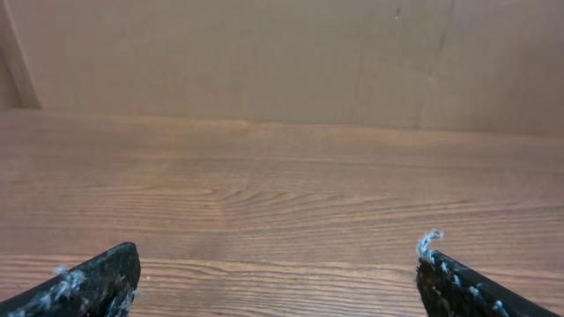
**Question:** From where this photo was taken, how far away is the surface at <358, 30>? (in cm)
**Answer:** approximately 54.0cm

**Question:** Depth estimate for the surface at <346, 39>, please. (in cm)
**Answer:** approximately 54.8cm

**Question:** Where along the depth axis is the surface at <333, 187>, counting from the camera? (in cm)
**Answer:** approximately 42.0cm

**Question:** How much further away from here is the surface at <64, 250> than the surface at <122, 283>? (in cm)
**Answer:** approximately 21.3cm

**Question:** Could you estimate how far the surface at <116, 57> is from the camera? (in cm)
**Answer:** approximately 56.2cm

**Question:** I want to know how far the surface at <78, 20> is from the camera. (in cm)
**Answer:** approximately 53.0cm

